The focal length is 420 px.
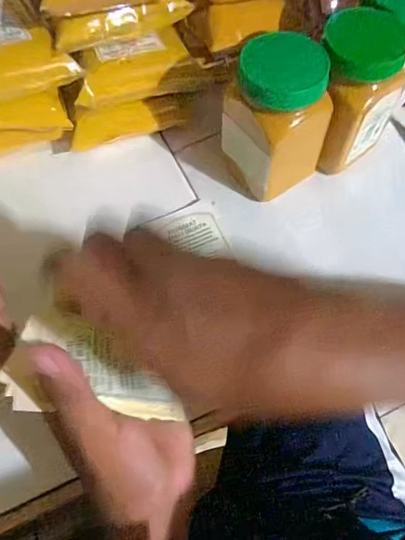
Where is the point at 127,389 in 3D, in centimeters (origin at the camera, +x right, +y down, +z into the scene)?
(-4.2, 6.9, 23.4)

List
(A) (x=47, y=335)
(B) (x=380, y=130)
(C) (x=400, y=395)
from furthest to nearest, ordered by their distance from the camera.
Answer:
(B) (x=380, y=130) → (C) (x=400, y=395) → (A) (x=47, y=335)

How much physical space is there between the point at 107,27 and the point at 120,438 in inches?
12.10

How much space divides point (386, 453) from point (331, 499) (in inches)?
3.60

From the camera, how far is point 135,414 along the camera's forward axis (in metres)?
0.224

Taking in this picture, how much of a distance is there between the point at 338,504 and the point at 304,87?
0.389 metres

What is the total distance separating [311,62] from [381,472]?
1.337 ft

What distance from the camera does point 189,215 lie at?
0.370m

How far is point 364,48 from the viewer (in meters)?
0.320

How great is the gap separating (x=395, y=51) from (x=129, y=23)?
203mm

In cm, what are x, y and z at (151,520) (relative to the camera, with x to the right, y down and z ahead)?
(-2.7, 13.6, 21.2)

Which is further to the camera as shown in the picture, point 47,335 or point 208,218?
point 208,218

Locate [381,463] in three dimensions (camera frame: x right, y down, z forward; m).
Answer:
(0.203, 0.219, 0.436)

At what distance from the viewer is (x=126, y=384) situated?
23.6 centimetres

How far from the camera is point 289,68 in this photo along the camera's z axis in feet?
1.014

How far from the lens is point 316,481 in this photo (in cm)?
41.7

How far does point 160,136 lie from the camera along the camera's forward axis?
0.416m

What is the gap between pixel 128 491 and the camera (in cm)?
20.4

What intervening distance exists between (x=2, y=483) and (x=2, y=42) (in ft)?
1.038

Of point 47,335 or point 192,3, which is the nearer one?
point 47,335

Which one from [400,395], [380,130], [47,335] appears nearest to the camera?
[47,335]

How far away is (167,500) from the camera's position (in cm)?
22.3

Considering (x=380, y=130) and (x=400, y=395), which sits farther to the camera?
(x=380, y=130)
